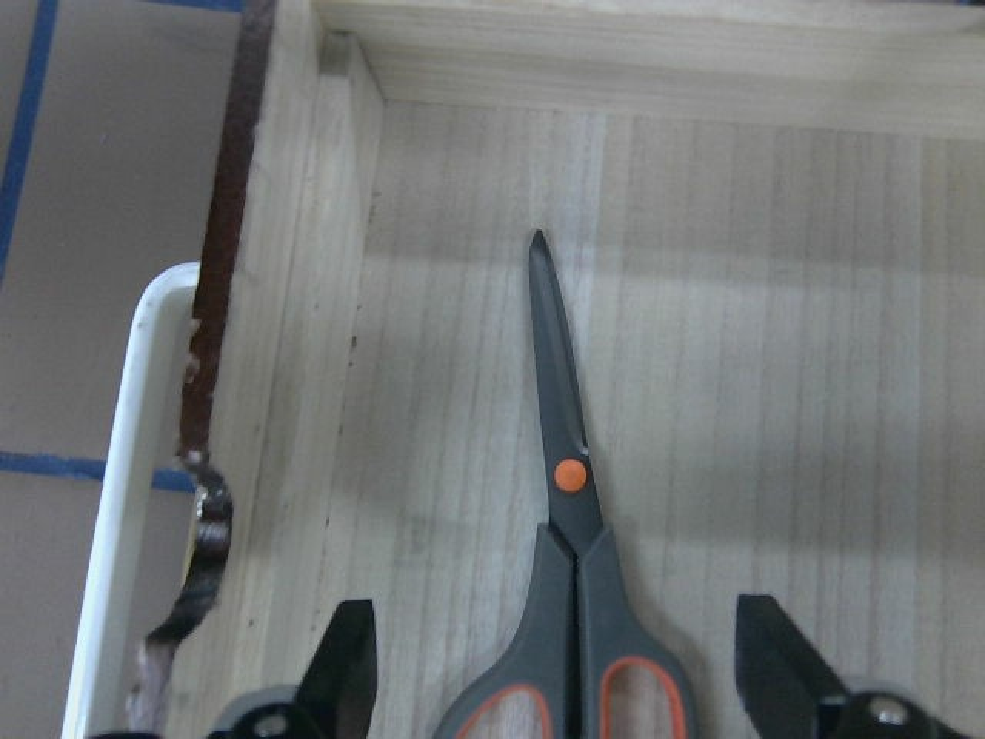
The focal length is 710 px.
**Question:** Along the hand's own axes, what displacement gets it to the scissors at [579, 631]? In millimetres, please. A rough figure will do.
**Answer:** right by 15 millimeters / down by 37 millimeters / forward by 73 millimeters

